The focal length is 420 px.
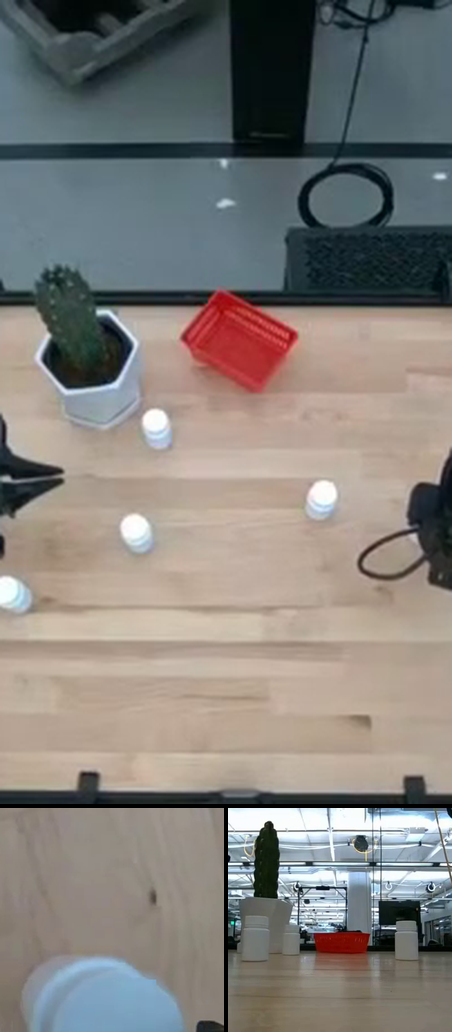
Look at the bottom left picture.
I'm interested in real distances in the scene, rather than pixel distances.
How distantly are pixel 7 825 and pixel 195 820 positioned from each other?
0.078 m

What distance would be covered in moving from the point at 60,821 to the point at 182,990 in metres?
0.086

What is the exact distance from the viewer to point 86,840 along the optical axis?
0.171 m

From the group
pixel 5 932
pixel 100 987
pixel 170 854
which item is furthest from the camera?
pixel 170 854

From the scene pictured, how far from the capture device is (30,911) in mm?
163

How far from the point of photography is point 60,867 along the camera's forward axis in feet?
0.551

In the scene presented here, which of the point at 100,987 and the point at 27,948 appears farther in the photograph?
the point at 27,948

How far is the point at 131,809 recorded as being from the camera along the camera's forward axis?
0.178 m

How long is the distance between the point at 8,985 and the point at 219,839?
0.108 meters

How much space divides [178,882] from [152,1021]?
0.092m

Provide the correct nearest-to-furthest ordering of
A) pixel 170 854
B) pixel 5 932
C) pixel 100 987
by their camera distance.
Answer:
pixel 100 987 < pixel 5 932 < pixel 170 854

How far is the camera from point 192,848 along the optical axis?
184mm

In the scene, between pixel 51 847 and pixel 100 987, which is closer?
pixel 100 987

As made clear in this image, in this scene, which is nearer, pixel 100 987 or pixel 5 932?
pixel 100 987

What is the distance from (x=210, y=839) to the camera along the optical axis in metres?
0.187

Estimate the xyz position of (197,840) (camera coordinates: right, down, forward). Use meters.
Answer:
(0.035, -0.033, 0.185)

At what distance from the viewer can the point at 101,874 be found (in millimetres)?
172

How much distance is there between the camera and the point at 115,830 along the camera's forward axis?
0.575 ft

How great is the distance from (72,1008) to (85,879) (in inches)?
3.26

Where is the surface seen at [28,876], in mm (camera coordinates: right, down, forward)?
(-33, -17, 164)

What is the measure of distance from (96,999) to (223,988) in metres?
0.102

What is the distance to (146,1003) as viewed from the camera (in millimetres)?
101

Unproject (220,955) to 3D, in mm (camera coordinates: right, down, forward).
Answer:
(46, 16, 185)
